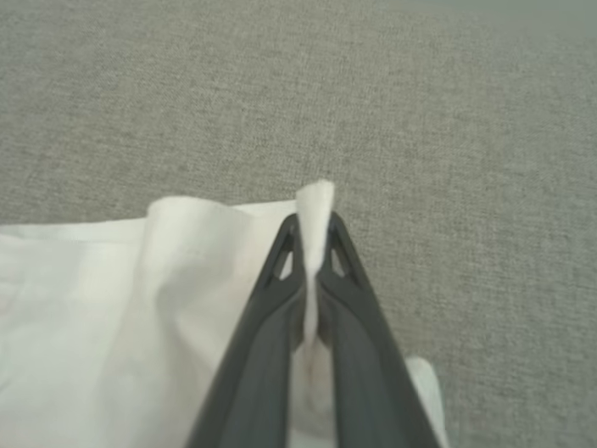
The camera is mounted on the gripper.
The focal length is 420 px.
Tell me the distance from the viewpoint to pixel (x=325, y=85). Maybe 16.6 cm.
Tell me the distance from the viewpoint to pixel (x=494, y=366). Maybe 12.1 cm.
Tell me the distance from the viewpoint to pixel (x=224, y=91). Maybe 15.9 cm.
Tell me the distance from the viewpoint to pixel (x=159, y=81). Maybe 15.9 cm.
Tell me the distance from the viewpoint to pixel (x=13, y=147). Maybe 13.9 cm.
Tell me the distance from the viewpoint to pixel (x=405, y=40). Maybe 18.5 cm.
